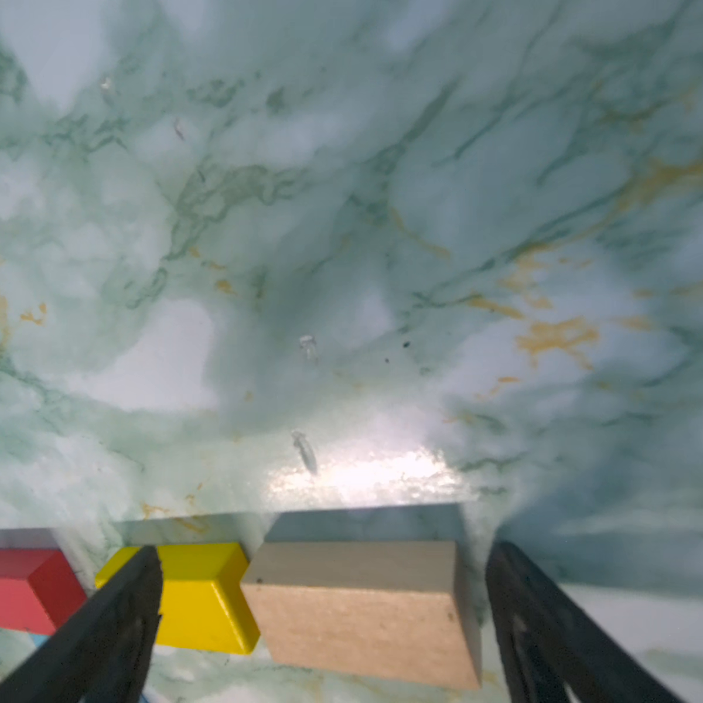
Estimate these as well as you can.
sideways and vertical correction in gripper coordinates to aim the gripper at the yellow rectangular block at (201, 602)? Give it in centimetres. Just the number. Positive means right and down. [-3.5, 2.9]
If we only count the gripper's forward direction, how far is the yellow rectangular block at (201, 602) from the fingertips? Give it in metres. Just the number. 0.010
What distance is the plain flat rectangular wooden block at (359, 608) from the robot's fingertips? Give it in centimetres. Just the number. 1.4
